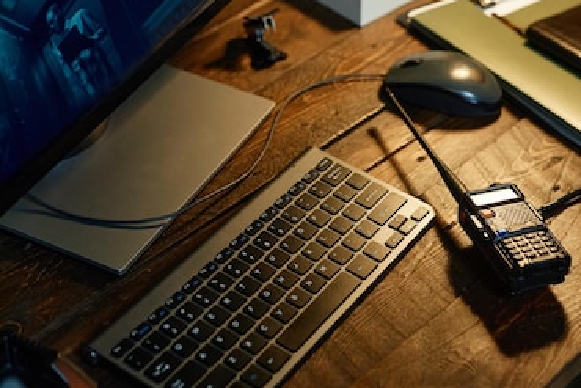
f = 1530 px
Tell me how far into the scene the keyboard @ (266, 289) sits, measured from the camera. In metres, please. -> 1.17
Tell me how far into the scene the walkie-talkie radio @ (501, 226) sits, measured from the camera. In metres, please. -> 1.21
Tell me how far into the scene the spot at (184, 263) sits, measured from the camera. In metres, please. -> 1.20
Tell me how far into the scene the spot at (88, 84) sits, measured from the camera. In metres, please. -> 1.21
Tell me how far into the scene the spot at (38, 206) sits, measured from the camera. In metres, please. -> 1.25
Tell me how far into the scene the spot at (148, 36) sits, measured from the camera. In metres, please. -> 1.27
